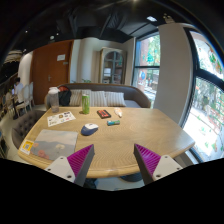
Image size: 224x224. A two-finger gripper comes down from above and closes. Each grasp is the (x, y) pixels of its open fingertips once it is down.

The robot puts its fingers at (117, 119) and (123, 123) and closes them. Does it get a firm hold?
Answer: No

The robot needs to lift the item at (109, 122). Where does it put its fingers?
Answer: [[106, 122], [112, 126]]

